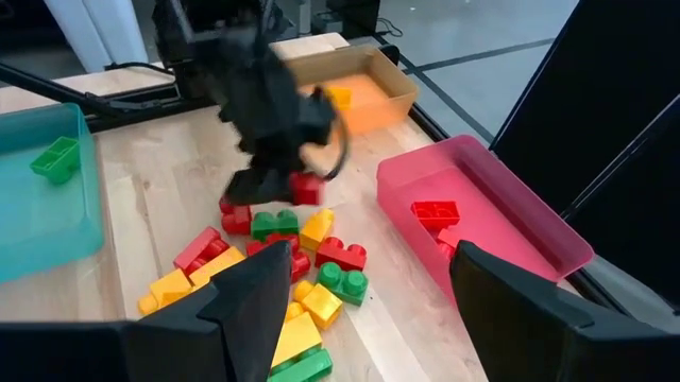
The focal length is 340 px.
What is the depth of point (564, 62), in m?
1.368
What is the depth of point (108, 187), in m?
0.514
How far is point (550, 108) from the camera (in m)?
1.477
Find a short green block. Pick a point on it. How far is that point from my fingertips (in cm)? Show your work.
Where the fingertips would meet: pixel (375, 251), depth ≈ 10.9 cm
Short green block: pixel (55, 165), depth ≈ 48.5 cm
Ahead = object depth − fingertip depth = 48.5 − 10.9 = 37.6 cm
Right of the fingertips ≈ -41.8 cm
Down from the fingertips ≈ -5.9 cm
Total distance = √(ahead² + right² + down²) = √(37.6² + (-41.8)² + (-5.9)²) = 56.5 cm
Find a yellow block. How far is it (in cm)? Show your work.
Pixel: (317, 227)
Edges: (302, 247), (331, 210)
Size in pixels = √((331 − 302)² + (247 − 210)²) = 47 px
Actual size ≈ 6.5 cm
Depth = focal length × actual size / size in pixels = 340 × 6.5 / 47 = 47.0 cm
